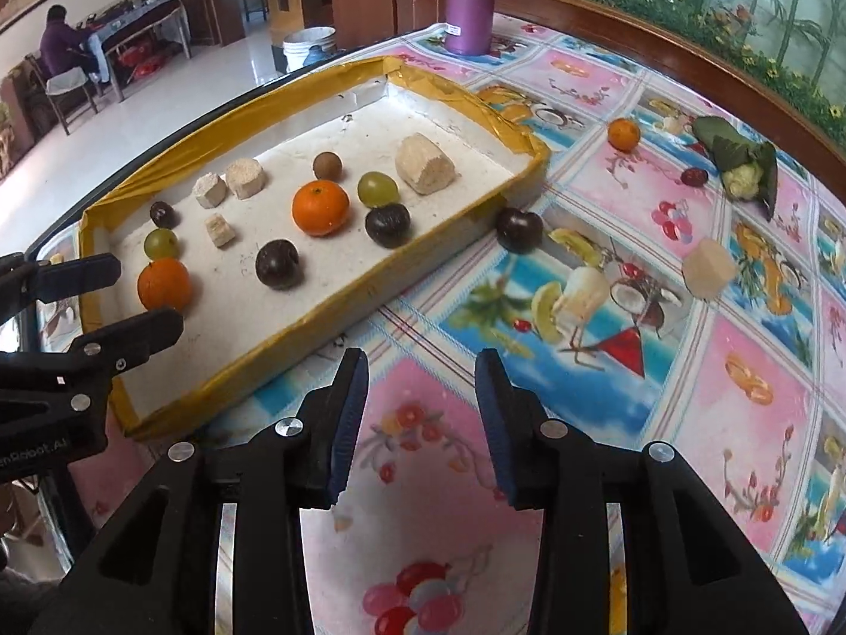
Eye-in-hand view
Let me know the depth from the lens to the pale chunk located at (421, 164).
about 22.6 cm

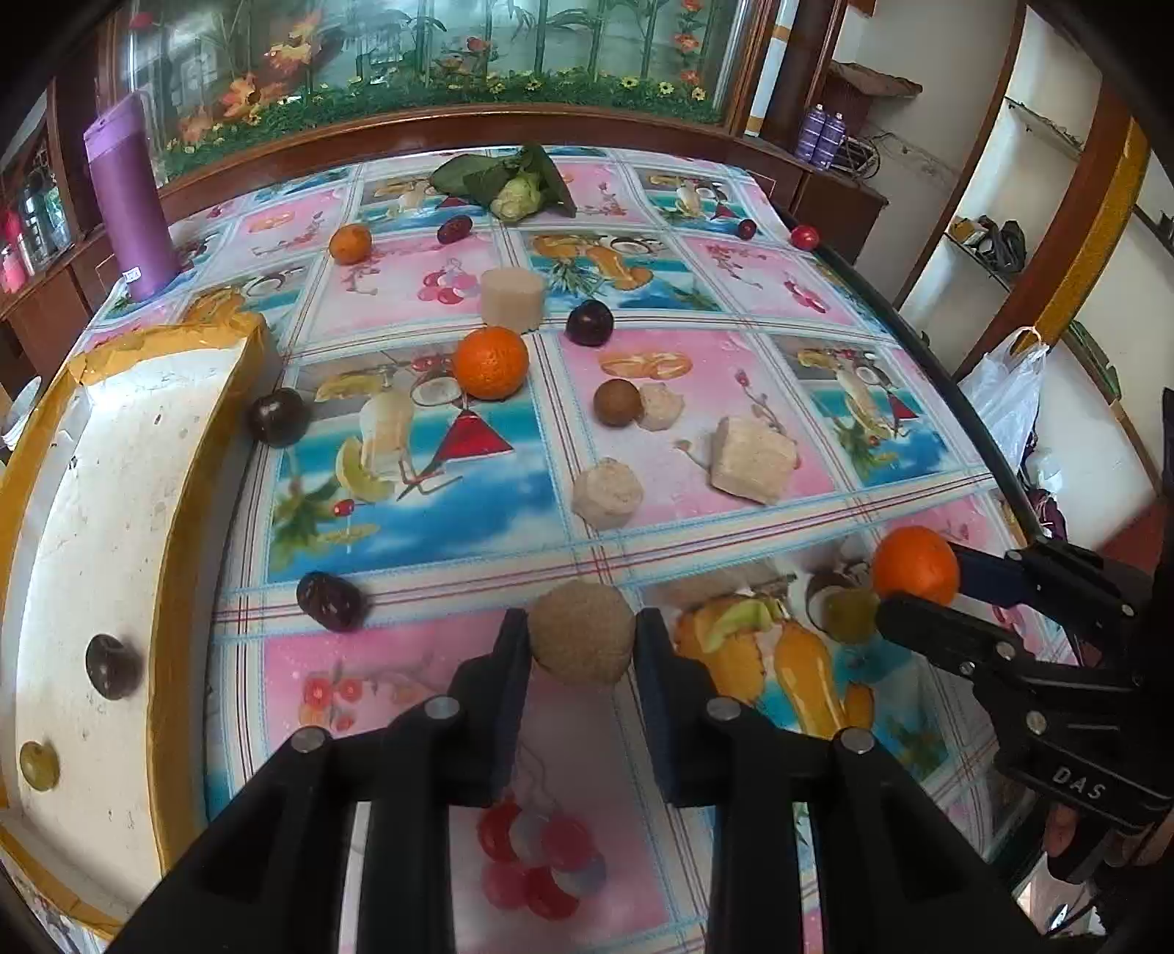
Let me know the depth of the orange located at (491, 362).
about 18.3 cm

